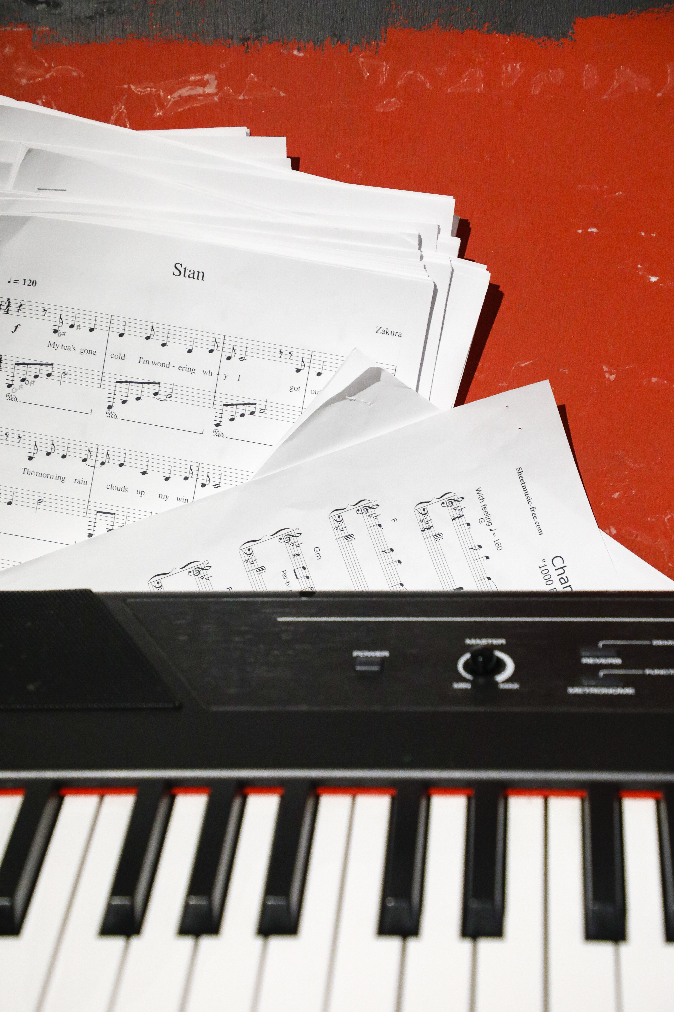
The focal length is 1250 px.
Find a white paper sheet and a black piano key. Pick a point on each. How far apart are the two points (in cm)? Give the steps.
White paper sheet: at (348, 413), depth ~ 80.7 cm
Black piano key: at (137, 861), depth ~ 59.4 cm
Difference across the image ~ 25.0 cm
Depth difference = 80.7 - 59.4 = 21.3 cm
Straight-line distance = sqrt(difference across the image**2 + depth difference**2) = sqrt(25.0**2 + 21.3**2) = 32.8 cm
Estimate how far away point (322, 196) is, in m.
0.845
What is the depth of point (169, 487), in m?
0.831
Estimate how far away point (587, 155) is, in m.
0.865
